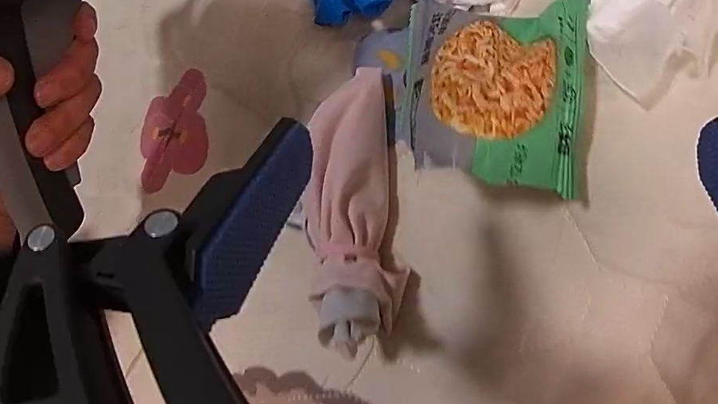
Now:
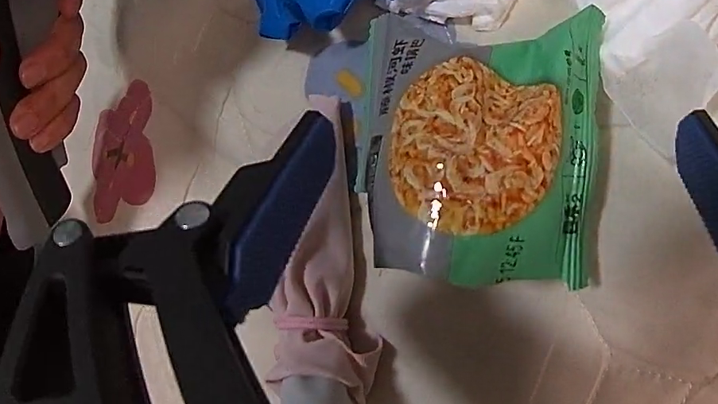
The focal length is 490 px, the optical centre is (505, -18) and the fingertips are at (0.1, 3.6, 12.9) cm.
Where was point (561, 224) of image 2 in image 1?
[556, 145]
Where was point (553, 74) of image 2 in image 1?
[550, 31]
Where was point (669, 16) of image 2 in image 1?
out of view
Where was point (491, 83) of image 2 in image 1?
[505, 40]
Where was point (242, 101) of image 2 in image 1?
[294, 79]
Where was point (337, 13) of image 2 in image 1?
[384, 1]
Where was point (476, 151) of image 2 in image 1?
[494, 79]
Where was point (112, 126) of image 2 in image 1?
[164, 109]
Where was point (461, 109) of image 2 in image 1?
[483, 53]
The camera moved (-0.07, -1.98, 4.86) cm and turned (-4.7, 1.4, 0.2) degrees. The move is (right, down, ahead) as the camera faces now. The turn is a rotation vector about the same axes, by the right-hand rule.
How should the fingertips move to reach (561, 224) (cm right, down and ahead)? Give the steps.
Match in image 1: (556, 145)
Lens distortion: too large to triangulate
Depth ~ 11.0 cm
Right of the camera ~ 1.4 cm
Down from the camera ~ 6.0 cm
Offset = (right, down, depth) - fingertips = (1.4, 6.0, 11.0) - (0.1, 3.6, 12.9) = (1.3, 2.4, -1.9) cm
Between the fingers? maybe
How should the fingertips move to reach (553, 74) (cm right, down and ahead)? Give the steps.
Match in image 1: (550, 31)
Lens distortion: small
Corrected for the turn = (550, 31) rotated by (4.7, -1.4, -0.2) degrees = (538, -10)
Parallax in y = -10 - 74 = -84 px
Pixels from centre = -10 - (-18) = 8 px
Depth = (focal length * move down - pixels from centre * move ahead) / parallax = (490 * (-1.98) - 8 * 4.86) / (-84) = (-970.2 - 38.88) / (-84) = -1009.08 / (-84) = 12.0 cm
Right of the camera = (x - centre x) * depth / focal length = (553 - 505) * 12.0 / 490 = 1.2 cm
Down from the camera = (y - centre y) * depth / focal length = (74 - (-18)) * 12.0 / 490 = 2.3 cm
Offset = (right, down, depth) - fingertips = (1.2, 2.3, 12.0) - (0.1, 3.6, 12.9) = (1.1, -1.3, -0.9) cm
Between the fingers? maybe
